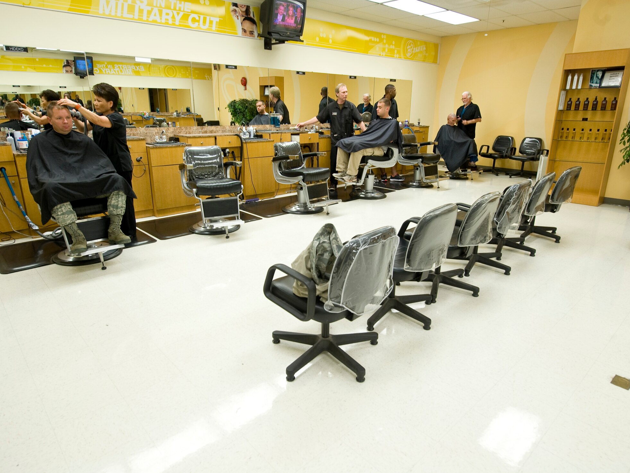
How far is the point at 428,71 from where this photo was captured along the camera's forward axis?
8418mm

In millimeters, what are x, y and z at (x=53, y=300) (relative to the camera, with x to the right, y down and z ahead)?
(-1776, 436, 2612)

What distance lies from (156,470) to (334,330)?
1182mm

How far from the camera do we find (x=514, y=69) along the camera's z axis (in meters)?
7.38

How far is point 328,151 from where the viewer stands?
629 centimetres

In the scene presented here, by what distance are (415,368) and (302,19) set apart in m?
5.08

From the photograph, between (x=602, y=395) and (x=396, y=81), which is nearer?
(x=602, y=395)

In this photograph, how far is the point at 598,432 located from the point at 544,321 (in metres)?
0.94

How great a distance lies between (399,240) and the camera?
2.63 metres

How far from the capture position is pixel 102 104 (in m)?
3.33

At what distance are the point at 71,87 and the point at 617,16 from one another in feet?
22.3

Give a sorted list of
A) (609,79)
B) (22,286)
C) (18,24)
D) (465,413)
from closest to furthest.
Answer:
(465,413), (22,286), (18,24), (609,79)

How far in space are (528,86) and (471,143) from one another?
1.79 m

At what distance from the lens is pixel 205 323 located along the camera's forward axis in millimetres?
2376

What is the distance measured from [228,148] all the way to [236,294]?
2.90 meters

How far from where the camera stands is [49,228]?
391cm

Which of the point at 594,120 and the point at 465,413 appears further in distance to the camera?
the point at 594,120

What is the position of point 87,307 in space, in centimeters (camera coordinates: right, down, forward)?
(-150, 47, 253)

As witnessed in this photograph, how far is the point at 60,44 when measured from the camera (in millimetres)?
3944

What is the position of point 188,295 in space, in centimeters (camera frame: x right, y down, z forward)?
(-89, 42, 272)

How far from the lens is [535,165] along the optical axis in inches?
292

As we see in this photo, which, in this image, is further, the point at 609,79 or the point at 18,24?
the point at 609,79

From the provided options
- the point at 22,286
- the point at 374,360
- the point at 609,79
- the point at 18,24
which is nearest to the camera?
the point at 374,360
